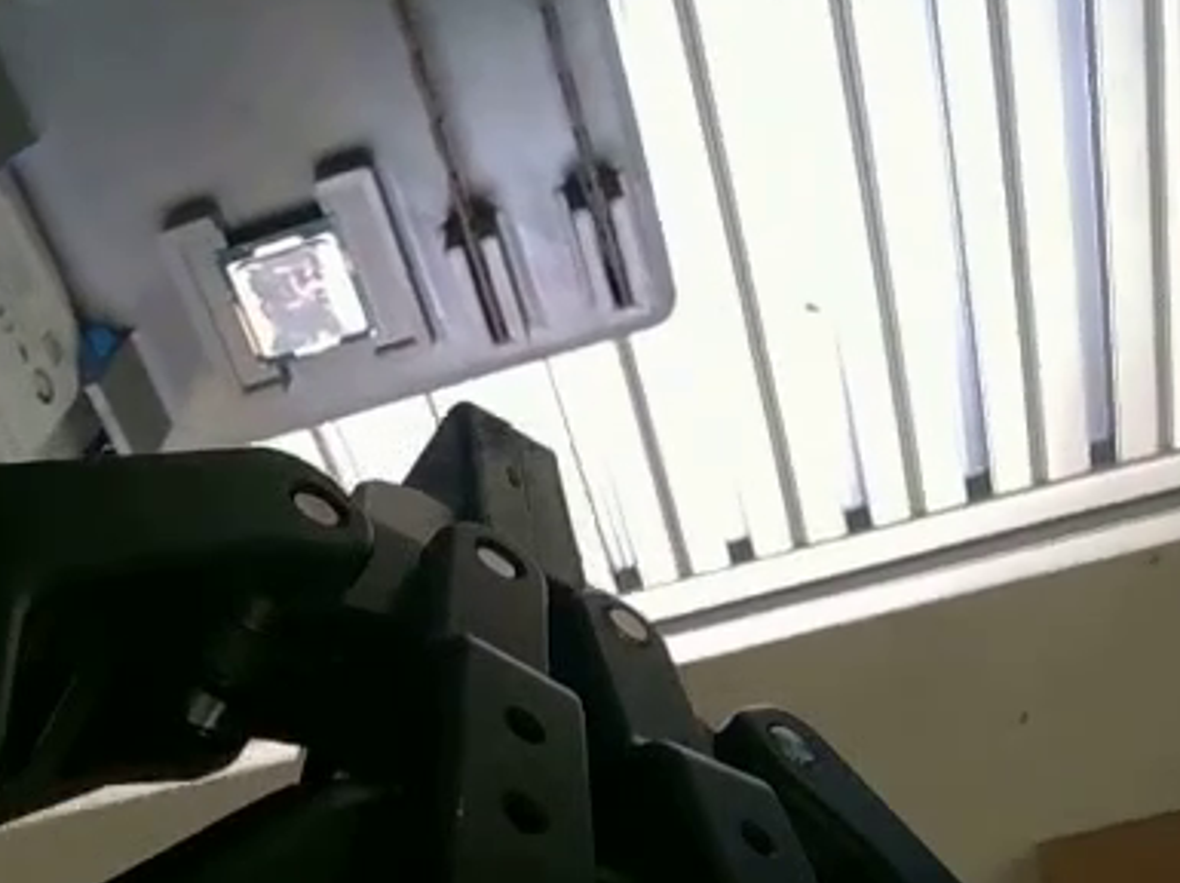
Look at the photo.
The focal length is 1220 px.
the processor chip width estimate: 0.04 m
